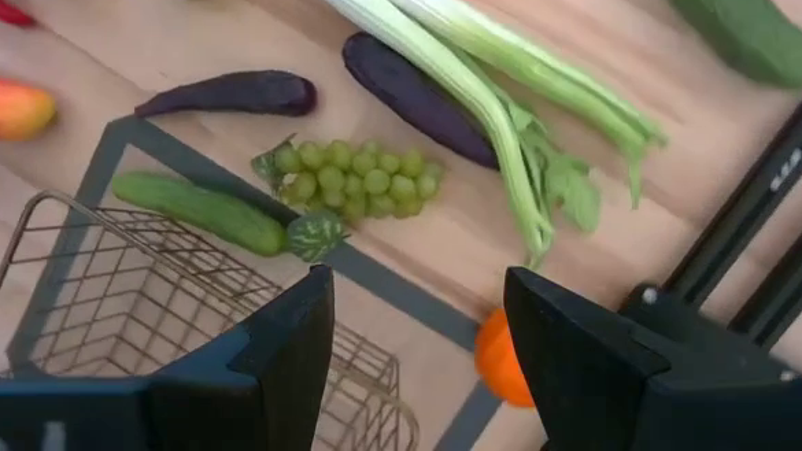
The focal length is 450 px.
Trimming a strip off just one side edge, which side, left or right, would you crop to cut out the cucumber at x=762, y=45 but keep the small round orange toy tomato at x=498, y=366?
Right.
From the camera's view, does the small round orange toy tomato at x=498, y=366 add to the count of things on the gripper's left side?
No.
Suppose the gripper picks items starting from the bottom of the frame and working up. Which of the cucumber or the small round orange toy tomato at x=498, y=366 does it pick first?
The small round orange toy tomato.
